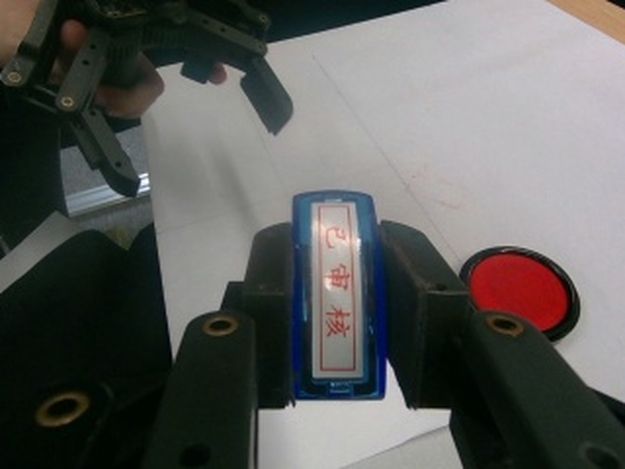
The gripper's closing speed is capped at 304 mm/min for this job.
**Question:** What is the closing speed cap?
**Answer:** The closing speed is capped at 304 mm/min.

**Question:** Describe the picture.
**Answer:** A black gripper holds a blue stamp with a red-lettered label above white paper, with a round red ink pad to the right and another gripper near a hand at the upper left.

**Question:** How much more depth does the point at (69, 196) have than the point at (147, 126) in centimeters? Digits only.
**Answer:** 95.7

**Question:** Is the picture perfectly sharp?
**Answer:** No, it looks somewhat soft and grainy.

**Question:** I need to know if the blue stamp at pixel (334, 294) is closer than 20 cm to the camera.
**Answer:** yes

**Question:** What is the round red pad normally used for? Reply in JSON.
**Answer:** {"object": "round red ink pad", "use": "putting ink on stamps"}

